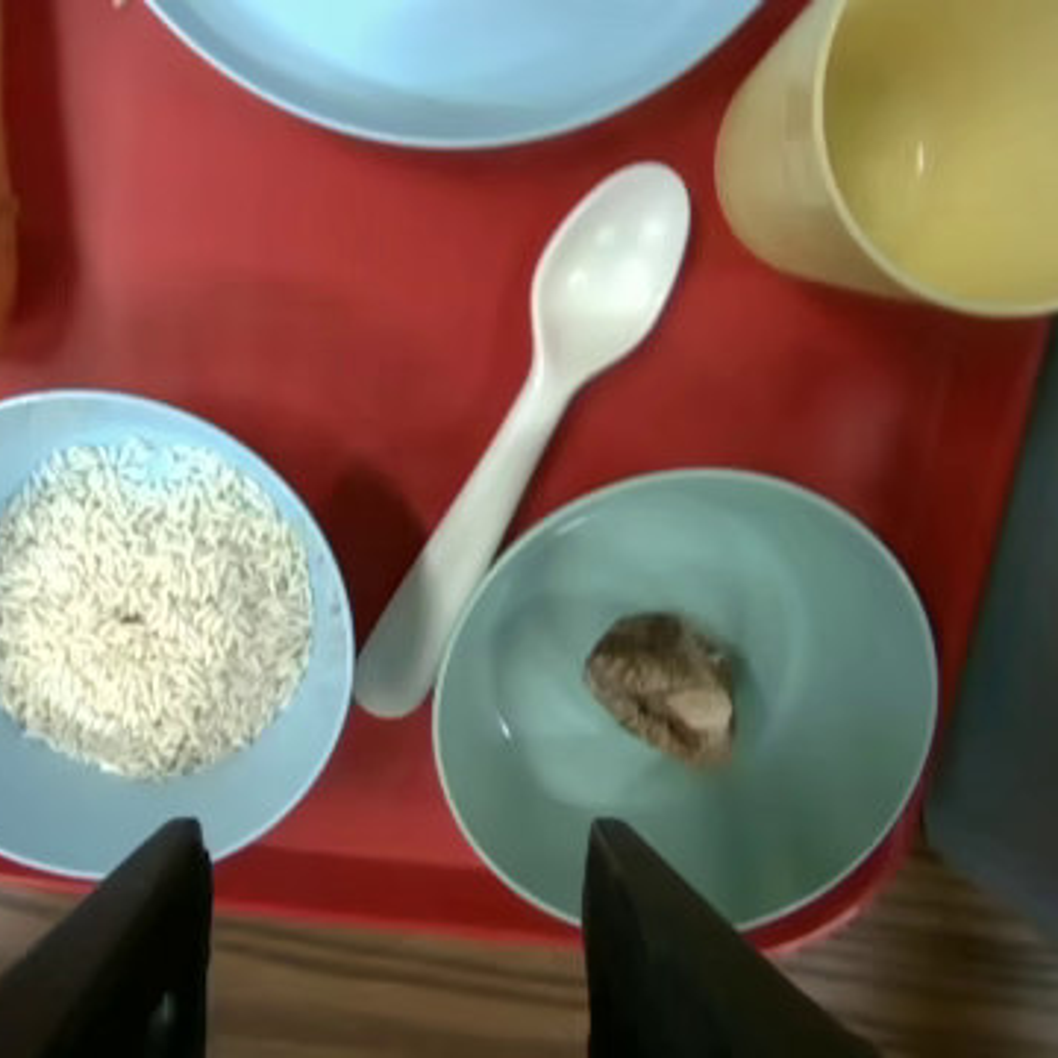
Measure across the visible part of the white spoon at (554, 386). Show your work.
Real size ≈ 15.5 cm
Opposite edges: (405, 715), (657, 161)
Apparent size = √((657 − 405)² + (715 − 161)²) = 609 px
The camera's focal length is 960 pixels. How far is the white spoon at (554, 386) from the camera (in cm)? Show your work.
Depth = focal length × real size / apparent size = 960 × 15.5 / 609 = 24.4 cm
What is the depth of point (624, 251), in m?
0.233
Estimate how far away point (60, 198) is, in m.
0.242
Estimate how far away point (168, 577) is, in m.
0.248
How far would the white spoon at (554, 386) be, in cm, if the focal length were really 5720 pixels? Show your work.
Depth = focal length × real size / apparent size = 5720 × 15.5 / 609 = 145.6 cm
